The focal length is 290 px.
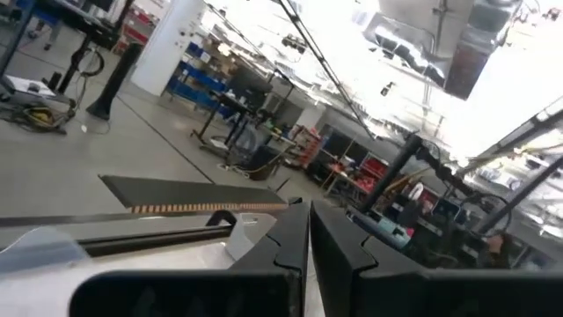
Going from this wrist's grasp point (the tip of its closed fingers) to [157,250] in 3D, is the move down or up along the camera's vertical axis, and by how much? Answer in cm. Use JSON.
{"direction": "down", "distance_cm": 13.6}

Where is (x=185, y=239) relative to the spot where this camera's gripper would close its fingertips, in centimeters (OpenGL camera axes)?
(-20.5, -13.7, -45.1)

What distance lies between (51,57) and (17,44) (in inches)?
66.24

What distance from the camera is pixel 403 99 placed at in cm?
516.8

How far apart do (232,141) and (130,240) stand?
16.956 feet

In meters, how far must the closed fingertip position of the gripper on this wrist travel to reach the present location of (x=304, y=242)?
0.039

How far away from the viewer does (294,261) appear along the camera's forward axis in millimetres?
61

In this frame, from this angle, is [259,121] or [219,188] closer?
[219,188]

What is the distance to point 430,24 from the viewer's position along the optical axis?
341.1 cm

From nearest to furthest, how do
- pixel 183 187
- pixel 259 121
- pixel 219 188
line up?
1. pixel 183 187
2. pixel 219 188
3. pixel 259 121

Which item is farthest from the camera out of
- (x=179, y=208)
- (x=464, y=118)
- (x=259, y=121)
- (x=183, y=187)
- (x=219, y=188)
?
(x=259, y=121)

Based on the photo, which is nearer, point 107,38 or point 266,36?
point 107,38

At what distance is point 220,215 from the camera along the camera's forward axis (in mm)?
714

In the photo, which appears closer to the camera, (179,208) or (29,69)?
(179,208)

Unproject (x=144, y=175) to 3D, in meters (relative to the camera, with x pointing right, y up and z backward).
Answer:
(-1.378, -0.145, -2.805)

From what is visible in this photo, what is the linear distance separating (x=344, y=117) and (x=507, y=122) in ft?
8.825

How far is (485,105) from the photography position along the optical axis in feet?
13.149

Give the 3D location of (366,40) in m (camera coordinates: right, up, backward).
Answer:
(1.241, 1.809, -4.276)

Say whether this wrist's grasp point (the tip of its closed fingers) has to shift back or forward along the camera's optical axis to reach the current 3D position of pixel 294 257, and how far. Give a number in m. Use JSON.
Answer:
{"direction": "back", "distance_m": 0.047}

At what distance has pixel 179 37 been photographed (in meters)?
5.754

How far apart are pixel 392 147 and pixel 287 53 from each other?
283.2 centimetres

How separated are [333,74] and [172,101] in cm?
351.1

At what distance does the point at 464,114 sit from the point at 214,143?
4206 millimetres

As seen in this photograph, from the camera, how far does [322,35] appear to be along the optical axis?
15.680 feet

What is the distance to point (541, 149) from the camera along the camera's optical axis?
389.0 cm

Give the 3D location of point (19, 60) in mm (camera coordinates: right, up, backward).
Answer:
(-3024, 1151, -3229)

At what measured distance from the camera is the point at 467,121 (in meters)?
4.491
